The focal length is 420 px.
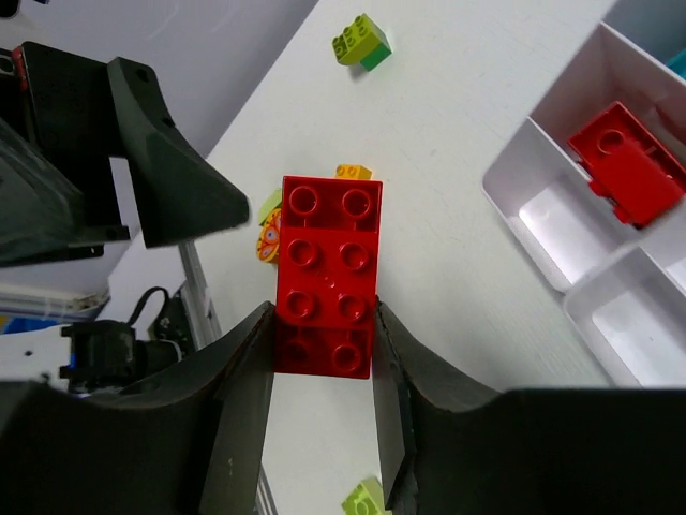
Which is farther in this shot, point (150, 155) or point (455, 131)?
point (455, 131)

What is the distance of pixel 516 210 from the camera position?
0.32 meters

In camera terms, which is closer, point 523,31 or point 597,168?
point 597,168

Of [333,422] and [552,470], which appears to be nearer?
[552,470]

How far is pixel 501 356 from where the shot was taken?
31.6 centimetres

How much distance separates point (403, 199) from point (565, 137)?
16.3 centimetres

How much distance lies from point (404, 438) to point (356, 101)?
457mm

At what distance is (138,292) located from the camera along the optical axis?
0.72m

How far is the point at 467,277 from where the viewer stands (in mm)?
346

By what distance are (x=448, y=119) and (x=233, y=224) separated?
27.6 cm

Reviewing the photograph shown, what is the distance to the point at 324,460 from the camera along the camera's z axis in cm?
40.1

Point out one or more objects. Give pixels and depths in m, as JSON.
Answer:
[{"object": "red two-by-four studded brick", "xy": [326, 268], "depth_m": 0.131}]

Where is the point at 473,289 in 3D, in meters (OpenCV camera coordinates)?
(0.105, 0.021, 0.341)

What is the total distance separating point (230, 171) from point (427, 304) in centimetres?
38.3

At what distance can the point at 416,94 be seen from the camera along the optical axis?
0.42 m

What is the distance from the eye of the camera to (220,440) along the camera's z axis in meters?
0.08

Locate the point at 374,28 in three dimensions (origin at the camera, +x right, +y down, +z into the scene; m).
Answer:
(0.033, -0.249, 0.441)

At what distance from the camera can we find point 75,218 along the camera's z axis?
0.13 m
